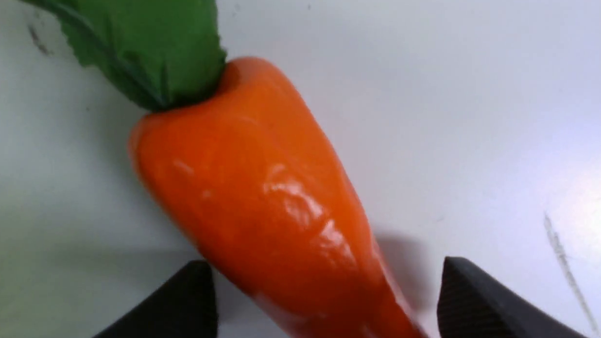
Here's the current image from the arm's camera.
Query: How far is the spot at column 198, row 266 located from the spot at column 65, row 296? (in cm) A rough figure will do.
Result: 4
Query: What depth does the camera see the spot at column 198, row 266 at? (in cm) A rough figure will do.
Result: 11
Query: is the spot at column 275, row 191 more distant from the lens than the spot at column 126, row 216
Write 1 for yes and 0 for no.
Result: 0
Query: how far apart the spot at column 50, row 36 and the spot at column 78, row 139
(in cm) A rough figure will do.
Result: 3
Query: Estimate how far the spot at column 126, row 216 lies from the spot at column 354, row 138 in the physical scene. (in cm) A rough figure will do.
Result: 7
Query: Looking at this photo, what's the depth of the spot at column 65, row 296? (in cm) A rough figure will do.
Result: 12
